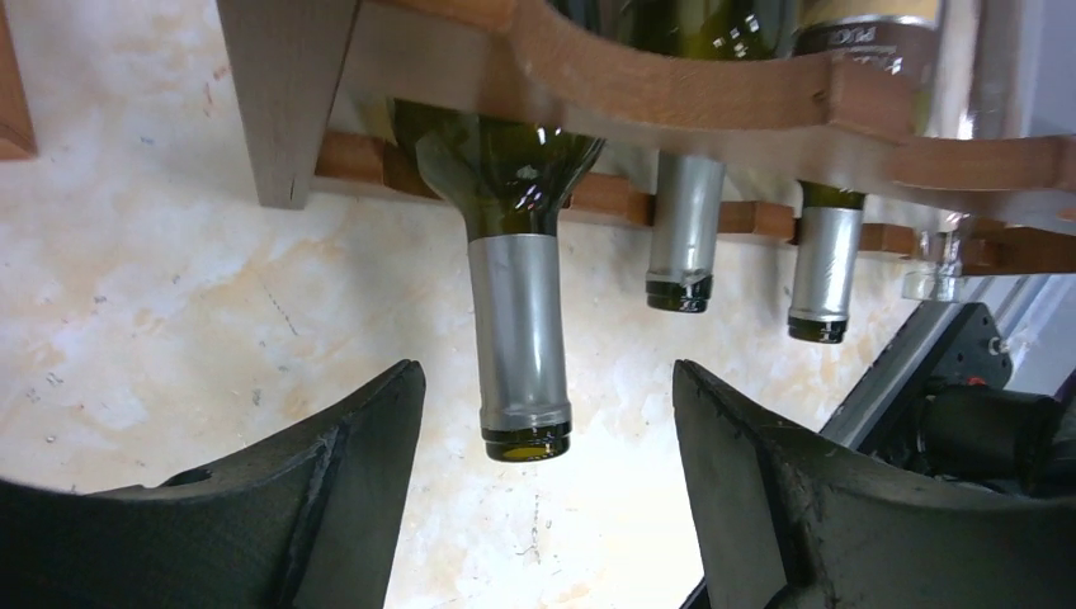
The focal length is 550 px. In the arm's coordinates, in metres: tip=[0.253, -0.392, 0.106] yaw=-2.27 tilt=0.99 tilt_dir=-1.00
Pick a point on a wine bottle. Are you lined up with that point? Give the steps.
Wine bottle: pixel (876, 31)
Where the gripper would land if lowered vertically: (523, 371)
Gap right in the picture: about 0.168 m
Gap up in the picture: about 0.147 m
Picture right, in the arm's axes = (cos(yaw), sin(yaw)) = (cos(-2.27), sin(-2.27)) = (-0.644, -0.765)
Picture up, in the arm's axes = (-sin(yaw), cos(yaw)) = (0.765, -0.644)
Move = gap right * picture right + gap up * picture up = 0.168 * (-0.644, -0.765) + 0.147 * (0.765, -0.644) = (0.004, -0.223) m
Target = tip + move = (0.253, -0.392) + (0.004, -0.223) = (0.257, -0.615) m
Distance to move = sqrt(0.004^2 + (-0.223)^2) = 0.223 m
Lined up (within 0.02 m)? 0.223 >= 0.02, so no
